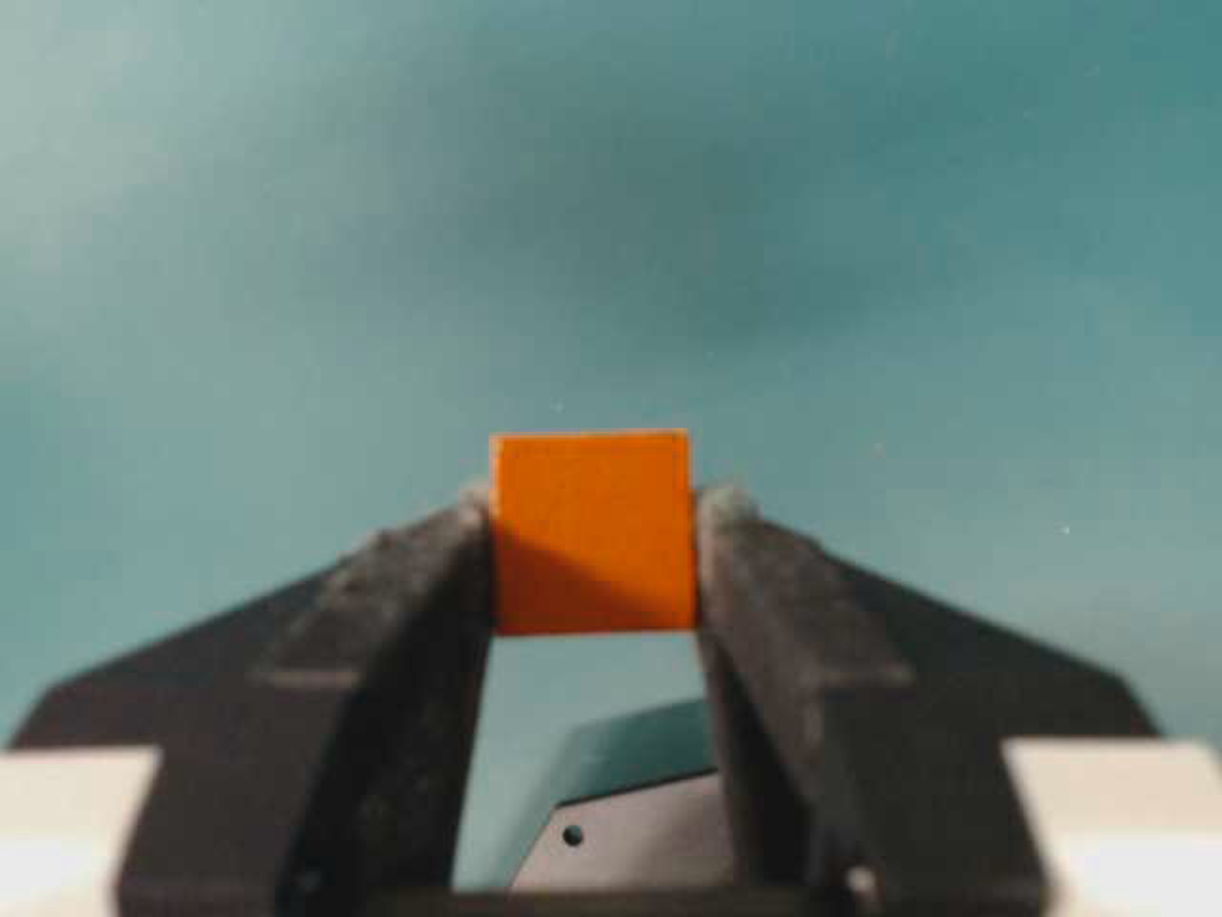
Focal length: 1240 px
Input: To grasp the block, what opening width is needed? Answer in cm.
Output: 2.3
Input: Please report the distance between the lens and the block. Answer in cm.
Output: 14.6
